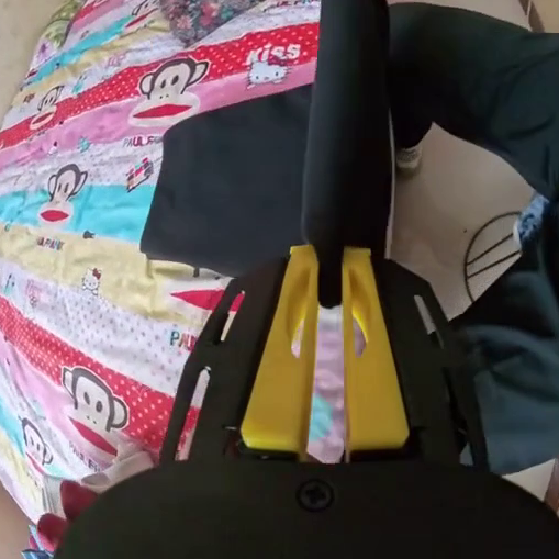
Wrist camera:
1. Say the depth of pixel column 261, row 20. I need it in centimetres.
51.7cm
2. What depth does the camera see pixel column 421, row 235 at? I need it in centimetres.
101.2cm
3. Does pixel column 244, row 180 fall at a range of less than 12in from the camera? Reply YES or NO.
NO
